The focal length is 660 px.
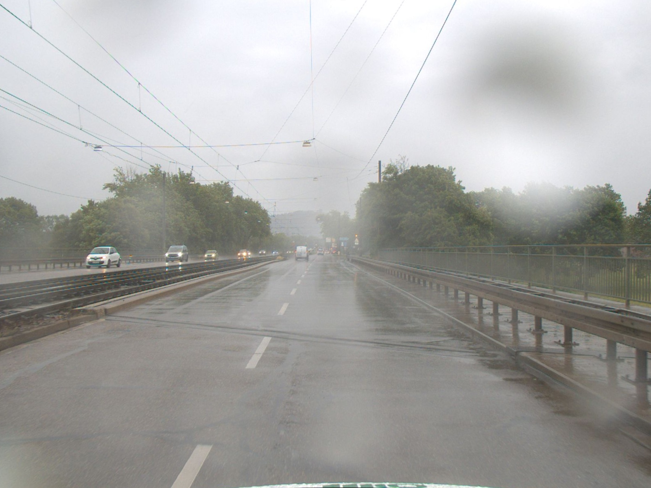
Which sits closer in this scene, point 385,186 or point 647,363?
point 647,363

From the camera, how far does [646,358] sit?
6.82 metres

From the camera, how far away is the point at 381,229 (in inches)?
3004

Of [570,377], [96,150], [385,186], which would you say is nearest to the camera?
[570,377]

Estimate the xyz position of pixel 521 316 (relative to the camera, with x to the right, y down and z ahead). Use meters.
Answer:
(3.64, 1.28, 12.17)

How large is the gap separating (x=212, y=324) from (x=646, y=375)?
831 centimetres

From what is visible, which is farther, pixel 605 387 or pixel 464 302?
pixel 464 302

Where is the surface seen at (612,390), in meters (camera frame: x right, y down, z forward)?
(2.90, 1.41, 6.59)

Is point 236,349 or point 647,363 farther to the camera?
point 236,349

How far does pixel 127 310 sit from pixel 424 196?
197ft

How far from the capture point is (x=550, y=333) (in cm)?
1076

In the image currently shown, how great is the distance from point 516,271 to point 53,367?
18177mm

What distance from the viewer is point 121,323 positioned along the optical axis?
42.4 ft

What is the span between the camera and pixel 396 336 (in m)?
11.1

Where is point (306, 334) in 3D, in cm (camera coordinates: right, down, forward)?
(-33, 149, 1129)

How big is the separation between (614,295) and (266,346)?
9605 millimetres

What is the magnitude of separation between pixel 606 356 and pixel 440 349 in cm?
248

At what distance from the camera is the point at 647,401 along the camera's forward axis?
6196 mm

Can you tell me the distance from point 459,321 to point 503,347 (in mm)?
3246

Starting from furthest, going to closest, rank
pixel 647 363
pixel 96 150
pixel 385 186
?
1. pixel 385 186
2. pixel 96 150
3. pixel 647 363

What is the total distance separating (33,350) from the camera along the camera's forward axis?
958cm

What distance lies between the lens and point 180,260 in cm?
7243

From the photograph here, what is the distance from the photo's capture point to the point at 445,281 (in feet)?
57.6
